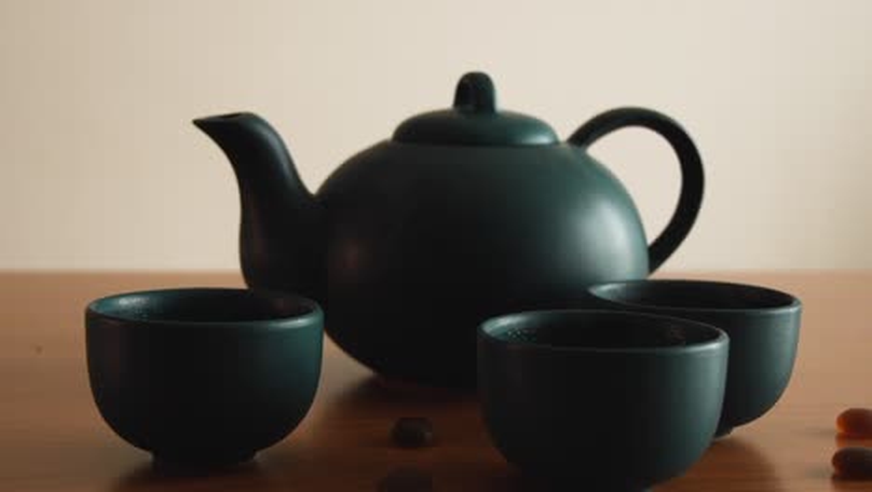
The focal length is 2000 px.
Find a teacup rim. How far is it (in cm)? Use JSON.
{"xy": [664, 349], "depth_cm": 59.0}
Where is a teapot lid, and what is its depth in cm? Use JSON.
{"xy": [474, 122], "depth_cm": 76.8}
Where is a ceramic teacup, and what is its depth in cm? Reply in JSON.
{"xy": [204, 369], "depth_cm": 61.2}
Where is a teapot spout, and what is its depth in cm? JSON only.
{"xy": [271, 207], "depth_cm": 75.8}
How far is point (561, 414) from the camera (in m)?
0.59
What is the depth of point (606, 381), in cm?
58.4
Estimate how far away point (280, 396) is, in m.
0.63
